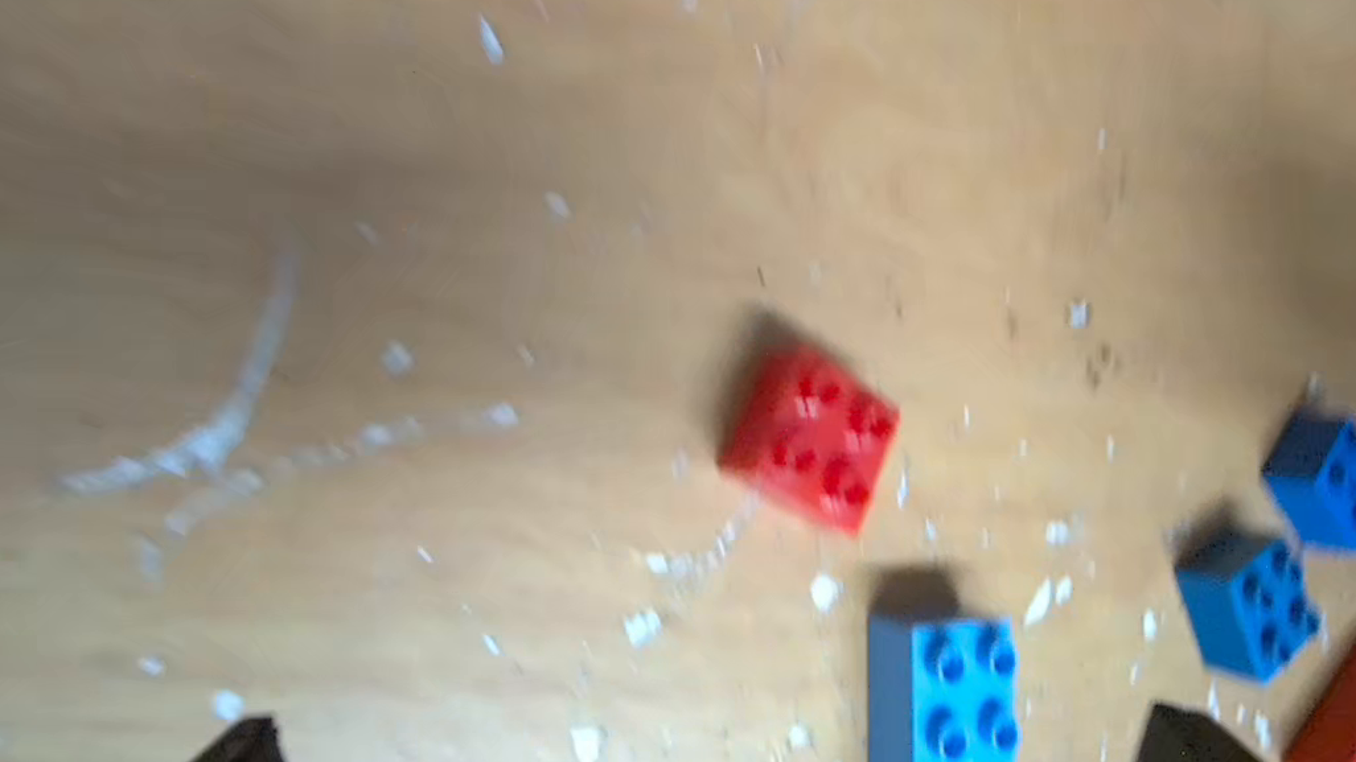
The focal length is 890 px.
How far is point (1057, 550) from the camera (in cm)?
26.6
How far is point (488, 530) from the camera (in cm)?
19.6
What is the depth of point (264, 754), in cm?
9.1
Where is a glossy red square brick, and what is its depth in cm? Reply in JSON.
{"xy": [808, 445], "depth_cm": 20.9}
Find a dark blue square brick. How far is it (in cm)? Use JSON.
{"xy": [1240, 583], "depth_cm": 27.2}
